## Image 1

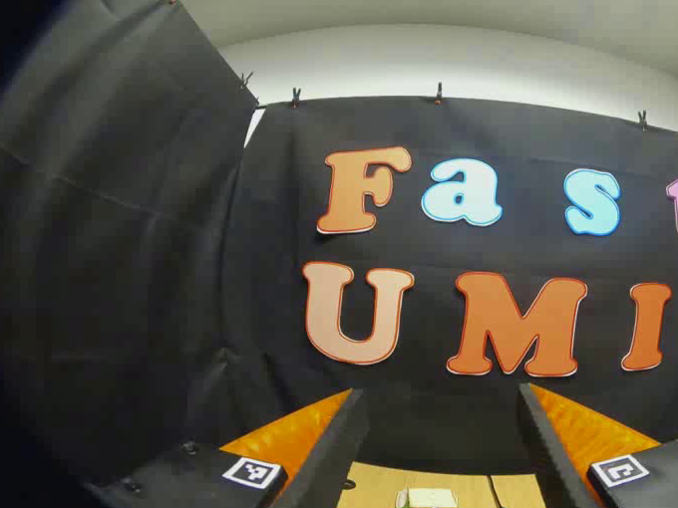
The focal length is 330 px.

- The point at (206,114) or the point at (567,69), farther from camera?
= point at (567,69)
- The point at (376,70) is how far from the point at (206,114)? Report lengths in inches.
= 64.9
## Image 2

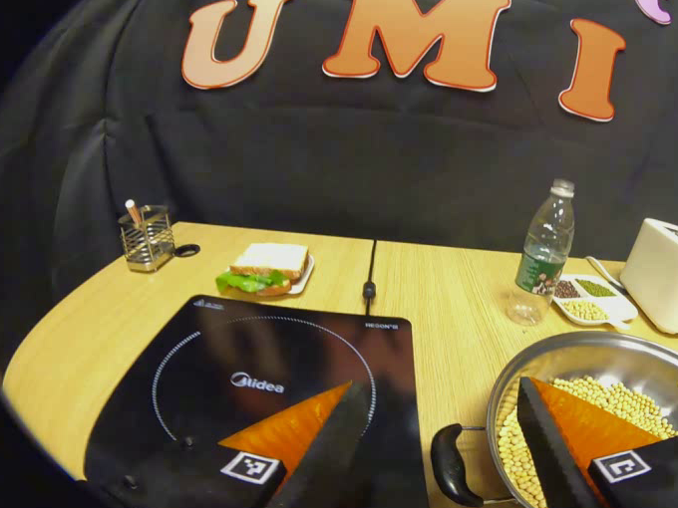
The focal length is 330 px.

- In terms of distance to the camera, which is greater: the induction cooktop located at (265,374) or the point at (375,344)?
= point at (375,344)
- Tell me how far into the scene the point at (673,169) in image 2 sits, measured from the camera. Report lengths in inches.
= 17.1
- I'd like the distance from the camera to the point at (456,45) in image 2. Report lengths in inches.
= 19.1
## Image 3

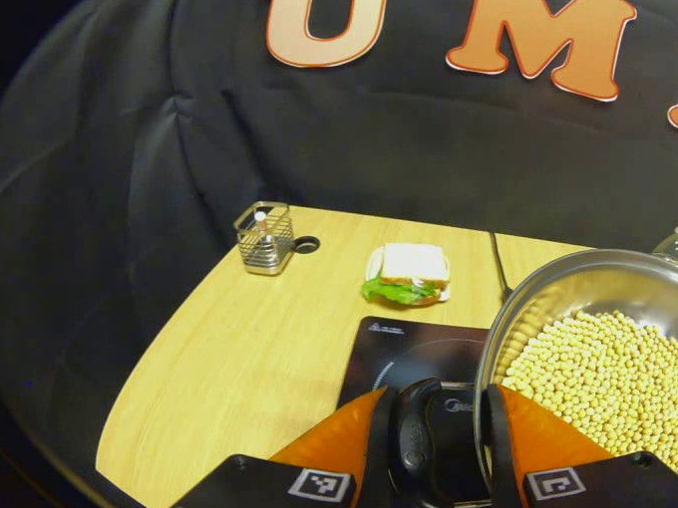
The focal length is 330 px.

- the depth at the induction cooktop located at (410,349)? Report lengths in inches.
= 14.0
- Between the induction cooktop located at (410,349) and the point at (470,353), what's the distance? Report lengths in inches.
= 2.8
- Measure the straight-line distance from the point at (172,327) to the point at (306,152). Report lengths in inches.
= 20.8
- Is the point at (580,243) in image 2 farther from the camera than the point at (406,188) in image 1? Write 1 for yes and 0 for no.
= 0
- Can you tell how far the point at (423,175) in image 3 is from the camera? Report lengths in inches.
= 26.6
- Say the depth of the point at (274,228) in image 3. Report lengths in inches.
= 20.3
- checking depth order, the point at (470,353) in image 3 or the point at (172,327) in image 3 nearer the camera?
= point at (470,353) in image 3
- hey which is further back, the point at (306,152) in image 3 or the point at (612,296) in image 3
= point at (306,152) in image 3
